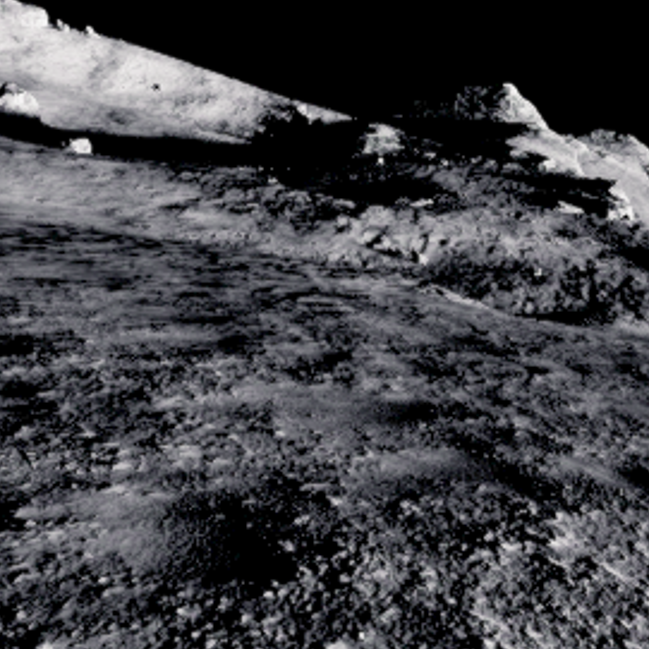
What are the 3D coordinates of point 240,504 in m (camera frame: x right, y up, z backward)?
(-0.34, -0.80, -3.50)

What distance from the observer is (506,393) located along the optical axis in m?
7.74

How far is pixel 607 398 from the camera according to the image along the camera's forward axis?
8.46m

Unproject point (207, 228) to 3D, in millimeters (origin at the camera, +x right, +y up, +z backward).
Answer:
(-3830, 3319, -28210)

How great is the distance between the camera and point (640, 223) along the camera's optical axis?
50.8 m

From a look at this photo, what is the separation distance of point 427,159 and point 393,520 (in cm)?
5995

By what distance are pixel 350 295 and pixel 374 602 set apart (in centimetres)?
1355

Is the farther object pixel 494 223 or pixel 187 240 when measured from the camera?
pixel 494 223

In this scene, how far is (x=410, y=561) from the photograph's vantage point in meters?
2.91

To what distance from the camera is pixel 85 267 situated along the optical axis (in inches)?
530

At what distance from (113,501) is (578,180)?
199 feet

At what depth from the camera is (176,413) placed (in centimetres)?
512

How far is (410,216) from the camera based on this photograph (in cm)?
3841

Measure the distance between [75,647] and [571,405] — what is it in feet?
20.9

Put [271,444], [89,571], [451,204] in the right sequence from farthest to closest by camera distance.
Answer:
[451,204] → [271,444] → [89,571]

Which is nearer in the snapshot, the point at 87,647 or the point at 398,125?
the point at 87,647

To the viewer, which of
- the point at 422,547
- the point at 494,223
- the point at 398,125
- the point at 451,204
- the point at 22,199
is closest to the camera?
the point at 422,547

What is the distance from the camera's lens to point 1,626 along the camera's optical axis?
2.20 m

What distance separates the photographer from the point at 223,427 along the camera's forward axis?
493 centimetres

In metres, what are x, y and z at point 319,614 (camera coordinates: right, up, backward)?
(0.00, -0.89, -2.38)

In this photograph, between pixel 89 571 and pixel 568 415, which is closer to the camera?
pixel 89 571

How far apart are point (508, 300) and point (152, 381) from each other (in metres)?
21.4

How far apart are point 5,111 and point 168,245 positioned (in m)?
61.9
